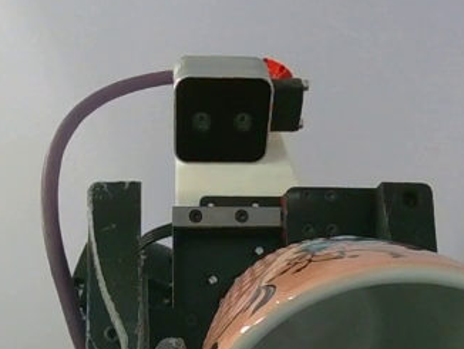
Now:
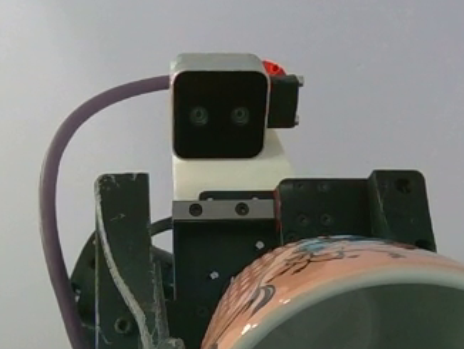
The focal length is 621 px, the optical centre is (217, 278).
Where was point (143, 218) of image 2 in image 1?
[133, 229]
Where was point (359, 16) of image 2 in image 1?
[335, 41]
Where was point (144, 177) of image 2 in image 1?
[137, 186]
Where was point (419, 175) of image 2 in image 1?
moved
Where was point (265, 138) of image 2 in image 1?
moved
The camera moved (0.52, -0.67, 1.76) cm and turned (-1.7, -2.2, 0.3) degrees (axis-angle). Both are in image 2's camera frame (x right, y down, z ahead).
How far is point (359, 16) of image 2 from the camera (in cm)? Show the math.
Same point in image 1: (335, 41)
Lens distortion: small
Corrected for the turn = (335, 41) rotated by (1.7, 2.2, -0.3) degrees = (360, 17)
Disparity in x = 360 - 359 = 1 px, too small to triangulate
Depth by eye ≈ 72.6 cm
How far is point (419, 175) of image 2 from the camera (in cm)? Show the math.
Same point in image 1: it moved, so can't triangulate
Depth by eye ≈ 26.0 cm
